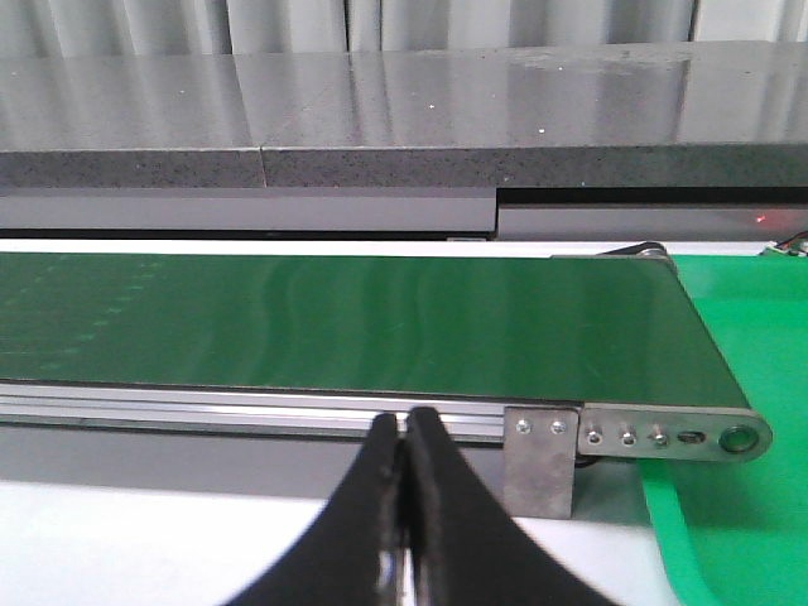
What forward advance puts the fingertips level with the green tray at pixel (730, 523) in centimetres? Digits only. Answer: 14.9
Where does the green tray at pixel (730, 523) sit laterally compared with the fingertips in centimetres? Digits only. Use signs: + is right. Answer: 15.6
Tell me whether the green tray at pixel (730, 523) is above or below the gripper axis in the wrist view, and how far. Answer in centimetres. Digits only. Positive means up. Answer: -14.3
